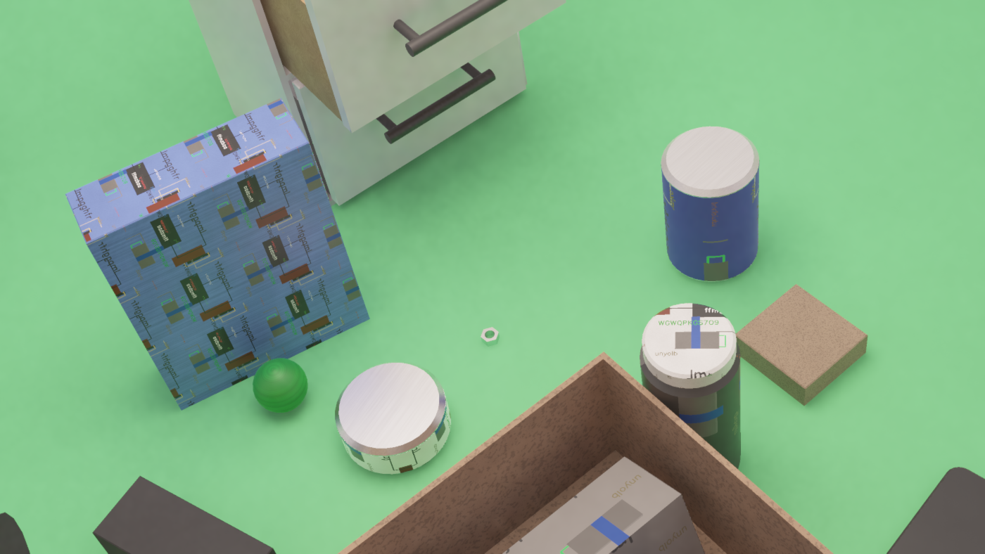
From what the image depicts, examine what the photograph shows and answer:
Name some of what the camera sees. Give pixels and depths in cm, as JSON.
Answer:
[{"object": "box", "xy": [223, 252], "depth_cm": 100.8}]

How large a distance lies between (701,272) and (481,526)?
0.286 meters

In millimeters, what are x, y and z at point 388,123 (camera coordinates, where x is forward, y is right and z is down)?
(1160, -88, -130)

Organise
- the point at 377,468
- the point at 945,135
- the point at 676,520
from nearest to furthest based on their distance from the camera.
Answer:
the point at 676,520, the point at 377,468, the point at 945,135

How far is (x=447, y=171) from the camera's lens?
48.40 inches

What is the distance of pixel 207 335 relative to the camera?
105.9 cm

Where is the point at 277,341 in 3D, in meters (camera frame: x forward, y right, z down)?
(1.101, -0.172, 0.051)

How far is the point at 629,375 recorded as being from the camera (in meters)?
0.920

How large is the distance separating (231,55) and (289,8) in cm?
20.1

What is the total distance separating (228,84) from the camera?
4.149ft

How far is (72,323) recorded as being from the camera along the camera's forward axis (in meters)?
1.179

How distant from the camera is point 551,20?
133.7cm

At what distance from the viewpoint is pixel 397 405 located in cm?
103.5

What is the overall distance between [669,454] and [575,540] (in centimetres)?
9.2

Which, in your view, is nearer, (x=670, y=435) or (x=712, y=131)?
(x=670, y=435)

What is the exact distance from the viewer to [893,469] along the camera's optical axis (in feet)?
3.223

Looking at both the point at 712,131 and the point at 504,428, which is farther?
the point at 712,131

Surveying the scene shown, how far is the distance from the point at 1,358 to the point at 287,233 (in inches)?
12.40
